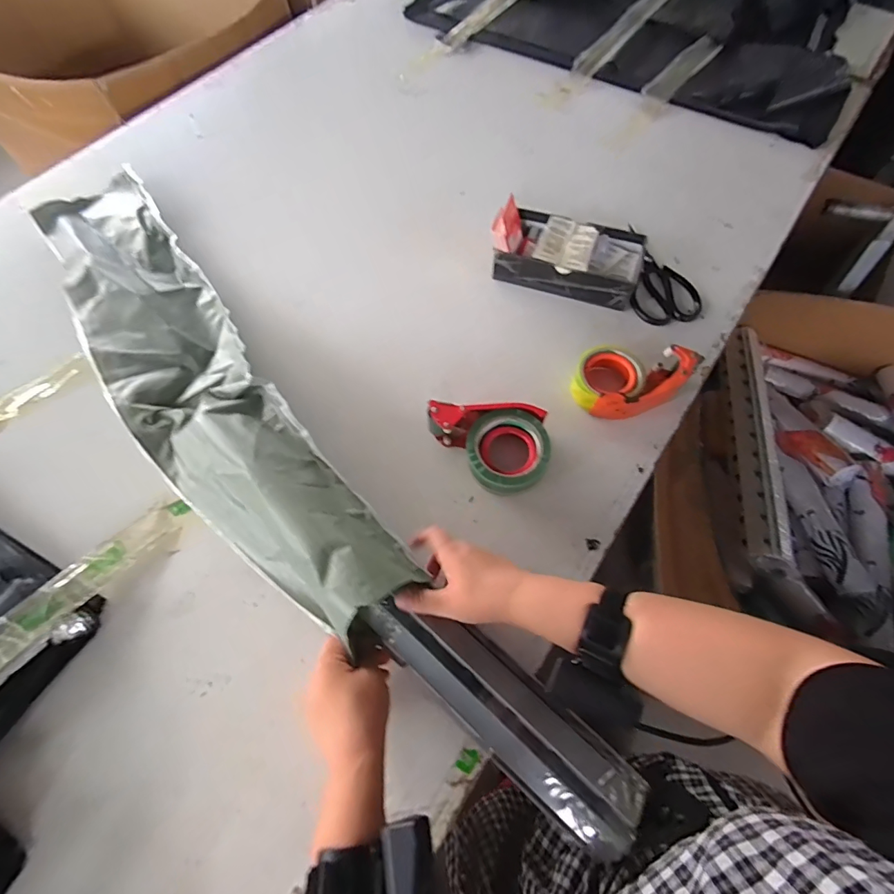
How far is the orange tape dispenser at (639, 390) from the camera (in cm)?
60.6
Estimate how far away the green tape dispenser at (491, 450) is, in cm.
57.4
